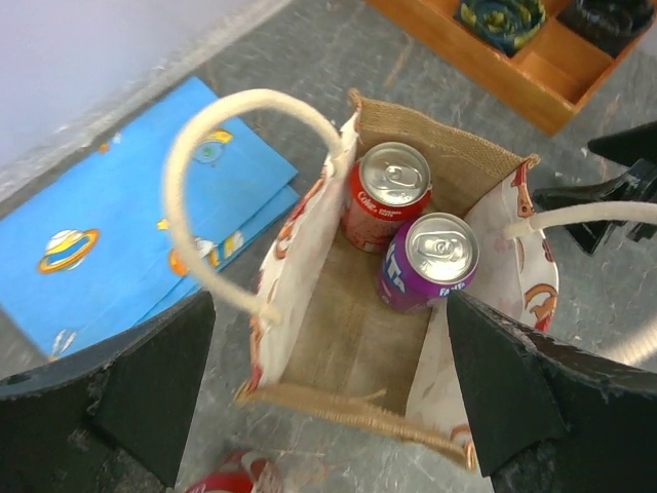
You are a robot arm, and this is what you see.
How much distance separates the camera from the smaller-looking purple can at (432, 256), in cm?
The depth is 28.6 centimeters.

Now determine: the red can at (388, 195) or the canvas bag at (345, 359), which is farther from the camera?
It would be the canvas bag.

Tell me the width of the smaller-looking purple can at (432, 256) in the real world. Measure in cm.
Just about 5.9 centimeters.

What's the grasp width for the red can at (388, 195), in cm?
5.8 centimeters or so.

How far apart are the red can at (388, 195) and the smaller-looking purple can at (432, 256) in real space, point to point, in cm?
Close to 5.5 centimeters.

